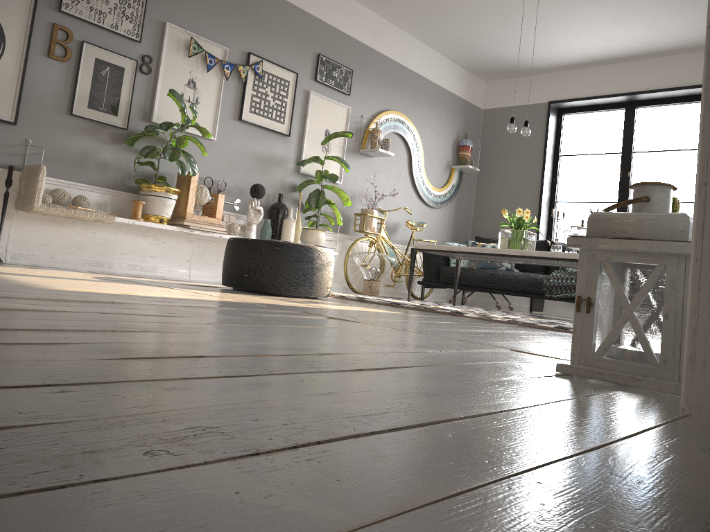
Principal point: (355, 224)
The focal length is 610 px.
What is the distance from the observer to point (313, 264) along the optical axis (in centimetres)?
384

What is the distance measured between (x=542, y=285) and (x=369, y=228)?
1.76 m

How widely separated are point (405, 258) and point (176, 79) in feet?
11.2

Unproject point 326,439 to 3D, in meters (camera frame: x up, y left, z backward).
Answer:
(-0.22, 0.03, -0.62)

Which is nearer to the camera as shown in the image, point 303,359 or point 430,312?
point 303,359

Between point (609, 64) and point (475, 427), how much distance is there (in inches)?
290

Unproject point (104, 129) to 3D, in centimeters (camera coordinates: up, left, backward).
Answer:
(68, 180, -440)

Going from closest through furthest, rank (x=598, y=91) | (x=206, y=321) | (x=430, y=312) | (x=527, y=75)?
(x=206, y=321), (x=430, y=312), (x=598, y=91), (x=527, y=75)

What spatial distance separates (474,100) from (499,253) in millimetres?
4072

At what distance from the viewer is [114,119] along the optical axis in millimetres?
4427

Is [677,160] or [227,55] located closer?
[227,55]

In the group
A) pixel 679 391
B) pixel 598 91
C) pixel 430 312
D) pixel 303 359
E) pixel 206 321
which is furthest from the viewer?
pixel 598 91

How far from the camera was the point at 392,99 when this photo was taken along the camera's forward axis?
684cm

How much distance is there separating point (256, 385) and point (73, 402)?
0.27 metres

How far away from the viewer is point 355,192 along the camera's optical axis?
6418 millimetres

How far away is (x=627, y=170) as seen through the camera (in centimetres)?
710

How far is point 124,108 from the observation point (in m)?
4.48

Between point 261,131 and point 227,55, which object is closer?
point 227,55

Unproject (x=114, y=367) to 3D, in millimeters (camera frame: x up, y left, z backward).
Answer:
(-204, 343, -872)

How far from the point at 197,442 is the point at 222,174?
4754 millimetres

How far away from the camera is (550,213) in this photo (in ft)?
25.1

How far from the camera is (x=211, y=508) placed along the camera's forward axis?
413mm

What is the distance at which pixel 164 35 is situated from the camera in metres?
4.70
